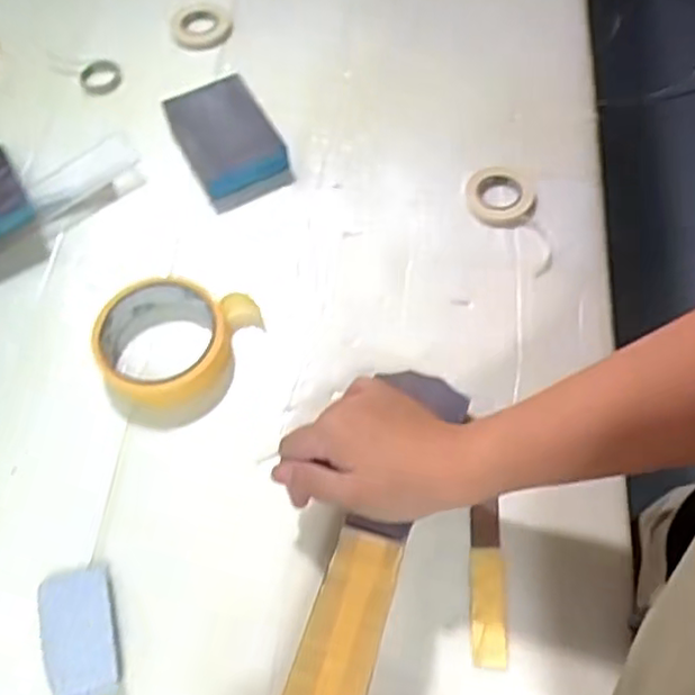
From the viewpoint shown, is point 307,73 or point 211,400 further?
point 307,73

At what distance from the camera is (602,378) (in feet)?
1.180

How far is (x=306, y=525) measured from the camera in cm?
45.0

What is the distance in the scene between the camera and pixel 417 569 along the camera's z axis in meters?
0.439

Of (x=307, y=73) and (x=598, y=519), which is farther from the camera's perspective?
(x=307, y=73)

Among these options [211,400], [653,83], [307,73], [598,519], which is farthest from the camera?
[653,83]

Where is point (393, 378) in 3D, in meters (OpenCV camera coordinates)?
(0.030, 0.021, 0.488)

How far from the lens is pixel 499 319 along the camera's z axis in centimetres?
52.3

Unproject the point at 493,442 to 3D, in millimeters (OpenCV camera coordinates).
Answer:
(76, 49, 381)

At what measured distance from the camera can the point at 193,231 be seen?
1.866ft

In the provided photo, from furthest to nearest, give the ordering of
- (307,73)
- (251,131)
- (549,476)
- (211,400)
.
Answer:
(307,73) > (251,131) > (211,400) > (549,476)

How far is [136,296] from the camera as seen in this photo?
0.532m

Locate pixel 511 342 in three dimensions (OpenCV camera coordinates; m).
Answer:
(0.115, -0.004, 0.515)

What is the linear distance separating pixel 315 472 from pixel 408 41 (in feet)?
1.502

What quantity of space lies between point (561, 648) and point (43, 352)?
15.44 inches

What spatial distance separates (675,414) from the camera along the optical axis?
332mm

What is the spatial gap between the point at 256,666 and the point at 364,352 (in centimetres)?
21.4

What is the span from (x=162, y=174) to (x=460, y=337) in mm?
275

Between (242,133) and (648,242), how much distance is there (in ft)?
4.695

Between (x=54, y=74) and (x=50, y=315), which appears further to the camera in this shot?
(x=54, y=74)

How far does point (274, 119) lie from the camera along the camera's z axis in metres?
0.614

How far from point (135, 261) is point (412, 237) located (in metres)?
0.212

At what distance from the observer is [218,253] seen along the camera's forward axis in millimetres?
557
